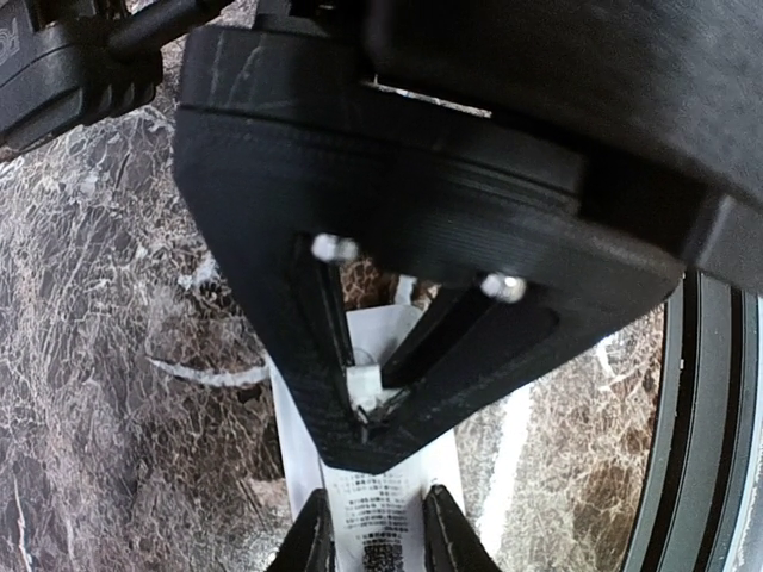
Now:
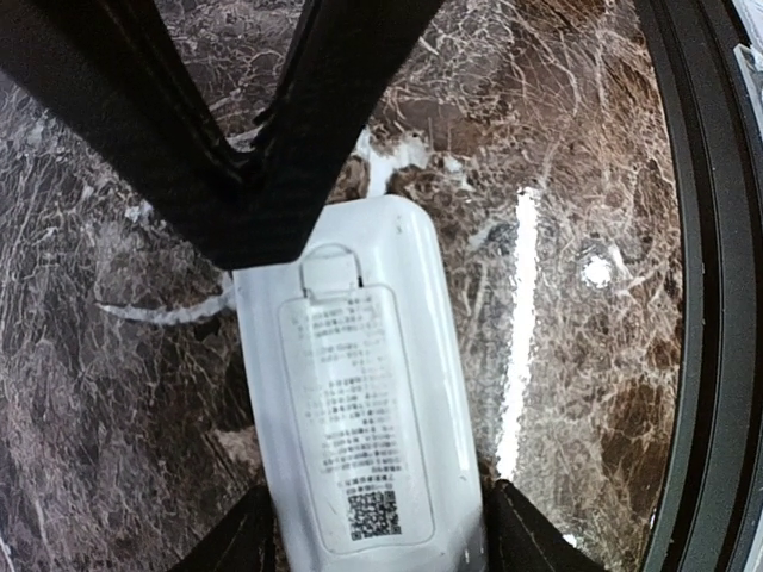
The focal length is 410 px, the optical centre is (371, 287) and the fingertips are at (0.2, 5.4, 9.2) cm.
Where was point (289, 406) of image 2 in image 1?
[318, 472]
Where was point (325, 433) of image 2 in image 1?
[348, 499]
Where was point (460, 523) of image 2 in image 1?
out of view
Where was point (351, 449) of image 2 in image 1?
[368, 512]
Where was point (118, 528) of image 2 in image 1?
[148, 552]
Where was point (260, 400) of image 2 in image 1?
[295, 463]
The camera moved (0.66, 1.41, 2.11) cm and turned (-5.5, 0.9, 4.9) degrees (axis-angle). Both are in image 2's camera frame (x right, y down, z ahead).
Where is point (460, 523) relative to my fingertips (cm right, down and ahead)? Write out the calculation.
Match in image 1: out of view, so can't triangulate
Estimated depth ≈ 7.9 cm
Right of the camera ≈ 2.0 cm
Down from the camera ≈ 5.2 cm
From the fingertips = (right, down, depth) - fingertips = (2.0, 5.2, 7.9) - (0.2, 5.4, 9.2) = (1.8, -0.2, -1.3) cm
Would the fingertips close on that exact spot? yes
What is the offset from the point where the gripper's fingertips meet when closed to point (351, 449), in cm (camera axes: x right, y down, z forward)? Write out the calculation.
Match in image 1: (368, 512)
Lens distortion: too large to triangulate
Estimated depth ≈ 7.9 cm
Right of the camera ≈ -0.4 cm
Down from the camera ≈ 3.3 cm
From the fingertips = (right, down, depth) - fingertips = (-0.4, 3.3, 7.9) - (0.2, 5.4, 9.2) = (-0.6, -2.1, -1.3) cm
Would the fingertips close on that exact spot? no
